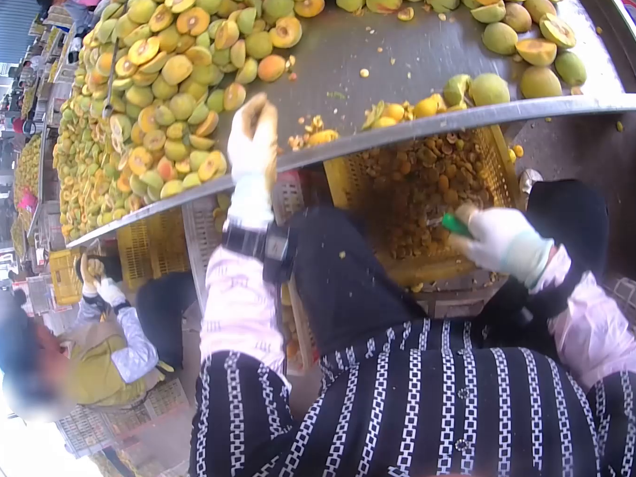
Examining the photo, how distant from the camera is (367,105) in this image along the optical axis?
0.399 m

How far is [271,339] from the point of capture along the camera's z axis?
1.019ft

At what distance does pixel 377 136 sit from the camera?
1.139 feet

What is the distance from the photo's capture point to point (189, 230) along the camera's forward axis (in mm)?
802

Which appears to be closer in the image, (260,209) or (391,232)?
(260,209)

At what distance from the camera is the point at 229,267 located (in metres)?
0.325

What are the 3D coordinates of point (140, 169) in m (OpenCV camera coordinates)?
(-0.399, -0.154, 0.546)

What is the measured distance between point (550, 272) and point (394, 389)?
0.660ft

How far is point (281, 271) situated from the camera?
1.083 feet

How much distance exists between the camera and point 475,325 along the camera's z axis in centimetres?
36.5

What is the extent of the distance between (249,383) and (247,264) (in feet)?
0.447

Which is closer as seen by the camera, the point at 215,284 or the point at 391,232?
the point at 215,284

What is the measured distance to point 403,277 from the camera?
1.704 ft

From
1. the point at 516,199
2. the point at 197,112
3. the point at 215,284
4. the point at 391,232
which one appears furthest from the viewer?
the point at 391,232

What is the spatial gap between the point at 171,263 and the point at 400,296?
41.61 inches

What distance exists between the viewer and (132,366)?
2.294 ft

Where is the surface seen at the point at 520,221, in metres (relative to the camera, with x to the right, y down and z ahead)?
(0.246, -0.019, 0.285)

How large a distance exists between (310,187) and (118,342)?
83.4 centimetres

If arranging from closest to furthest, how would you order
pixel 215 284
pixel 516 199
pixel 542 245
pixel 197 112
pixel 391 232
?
pixel 542 245 → pixel 215 284 → pixel 516 199 → pixel 197 112 → pixel 391 232

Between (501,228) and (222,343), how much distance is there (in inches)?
13.26

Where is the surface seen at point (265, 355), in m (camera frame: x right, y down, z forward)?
(-0.057, 0.127, 0.291)

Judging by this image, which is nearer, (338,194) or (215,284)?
(215,284)

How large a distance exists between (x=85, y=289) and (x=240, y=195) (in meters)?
1.003
